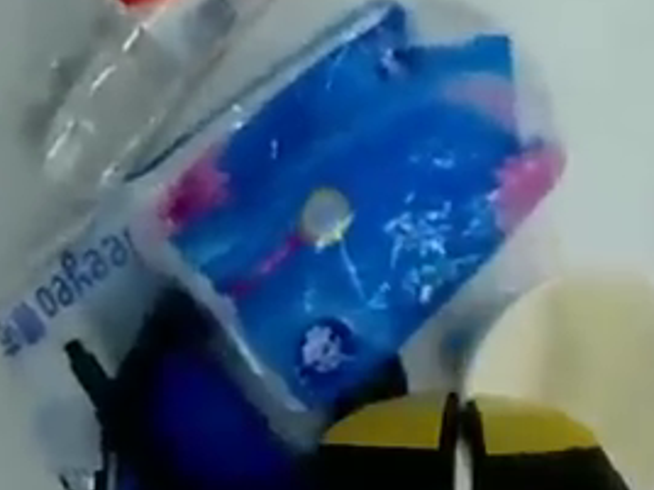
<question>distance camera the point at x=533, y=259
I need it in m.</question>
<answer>The point at x=533, y=259 sits 0.194 m from the camera.</answer>
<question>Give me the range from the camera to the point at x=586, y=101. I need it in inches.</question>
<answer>From the viewpoint of this photo, the point at x=586, y=101 is 7.8 in away.</answer>
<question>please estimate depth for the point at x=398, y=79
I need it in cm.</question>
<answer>In camera coordinates, the point at x=398, y=79 has a depth of 17.1 cm.</answer>
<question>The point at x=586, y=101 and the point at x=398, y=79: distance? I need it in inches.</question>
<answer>From the point at x=586, y=101 to the point at x=398, y=79 it is 3.6 in.</answer>
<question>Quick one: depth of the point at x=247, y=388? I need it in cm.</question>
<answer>The point at x=247, y=388 lies at roughly 18.9 cm from the camera.</answer>
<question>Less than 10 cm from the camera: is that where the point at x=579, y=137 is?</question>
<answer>No.</answer>
